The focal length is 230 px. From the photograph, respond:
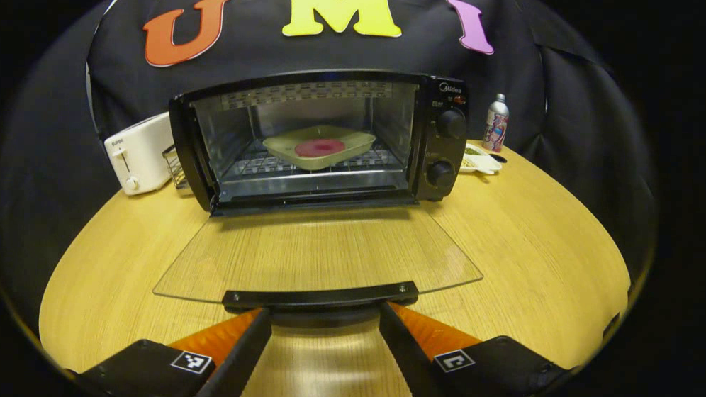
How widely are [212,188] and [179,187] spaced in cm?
13.9

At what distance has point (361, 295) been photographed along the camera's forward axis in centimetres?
14.6

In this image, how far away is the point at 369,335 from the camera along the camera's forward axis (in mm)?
148

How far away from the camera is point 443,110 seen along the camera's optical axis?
0.678ft

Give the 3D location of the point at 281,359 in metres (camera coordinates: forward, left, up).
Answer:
(0.125, 0.050, -0.138)

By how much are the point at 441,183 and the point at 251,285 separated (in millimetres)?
237

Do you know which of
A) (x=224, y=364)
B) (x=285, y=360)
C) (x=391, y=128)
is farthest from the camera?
(x=391, y=128)

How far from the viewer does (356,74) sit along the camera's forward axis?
186 mm

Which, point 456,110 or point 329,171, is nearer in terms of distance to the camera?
point 456,110

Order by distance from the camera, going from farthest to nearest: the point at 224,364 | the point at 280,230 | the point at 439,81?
the point at 280,230 > the point at 439,81 > the point at 224,364

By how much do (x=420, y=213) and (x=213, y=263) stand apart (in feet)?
0.84

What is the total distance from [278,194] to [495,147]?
0.54m

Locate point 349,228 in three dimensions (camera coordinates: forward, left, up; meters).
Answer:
(0.256, 0.004, -0.039)

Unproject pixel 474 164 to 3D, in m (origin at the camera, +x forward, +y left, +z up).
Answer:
(0.382, -0.231, 0.074)

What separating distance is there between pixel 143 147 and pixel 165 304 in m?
0.32

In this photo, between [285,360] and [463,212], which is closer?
[285,360]

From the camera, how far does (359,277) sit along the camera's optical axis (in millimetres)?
198

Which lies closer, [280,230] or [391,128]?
[280,230]

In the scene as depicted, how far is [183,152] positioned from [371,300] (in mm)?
247

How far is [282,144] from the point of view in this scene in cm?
31.8

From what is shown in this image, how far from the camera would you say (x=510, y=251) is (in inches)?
8.75

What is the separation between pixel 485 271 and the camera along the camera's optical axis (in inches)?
7.89

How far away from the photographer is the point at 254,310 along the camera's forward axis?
0.395 feet
